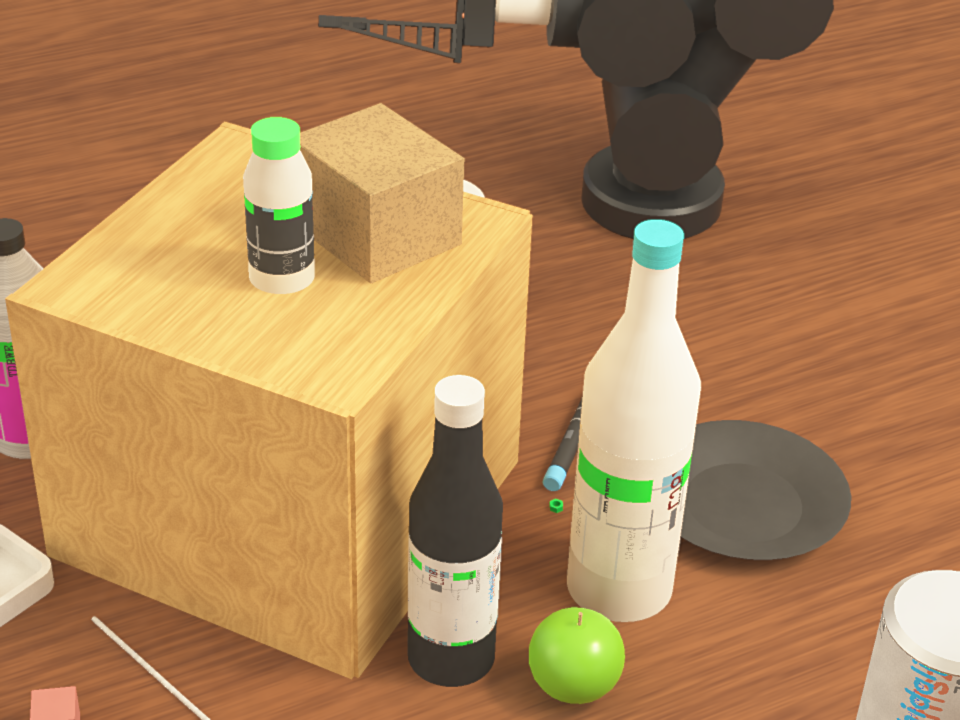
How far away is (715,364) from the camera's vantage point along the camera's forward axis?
4.821 feet

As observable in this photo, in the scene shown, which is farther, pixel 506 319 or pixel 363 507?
pixel 506 319

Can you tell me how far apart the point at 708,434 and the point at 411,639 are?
32.5cm

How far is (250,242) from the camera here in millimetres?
1127

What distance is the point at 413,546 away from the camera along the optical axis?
1122 mm

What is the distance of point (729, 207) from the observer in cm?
166.3

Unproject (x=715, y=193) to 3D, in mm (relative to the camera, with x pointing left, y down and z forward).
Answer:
(-217, -153, 1617)

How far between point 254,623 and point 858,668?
41.4 centimetres

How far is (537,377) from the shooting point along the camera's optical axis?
4.750ft

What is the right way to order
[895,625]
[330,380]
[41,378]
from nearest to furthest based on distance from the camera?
[895,625] < [330,380] < [41,378]

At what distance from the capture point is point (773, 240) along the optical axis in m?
1.621

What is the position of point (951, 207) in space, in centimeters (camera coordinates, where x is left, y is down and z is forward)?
(-44.9, -14.5, 167.6)

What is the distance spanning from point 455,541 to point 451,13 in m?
1.000

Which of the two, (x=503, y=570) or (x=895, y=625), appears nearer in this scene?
(x=895, y=625)

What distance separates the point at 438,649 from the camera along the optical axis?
1.159 m

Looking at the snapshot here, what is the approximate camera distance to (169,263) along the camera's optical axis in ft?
3.817

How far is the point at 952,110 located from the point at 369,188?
3.008 ft

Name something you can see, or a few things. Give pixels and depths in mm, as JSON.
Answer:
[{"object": "box", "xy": [383, 192], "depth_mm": 1116}, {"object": "bottle", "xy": [635, 444], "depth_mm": 1133}]
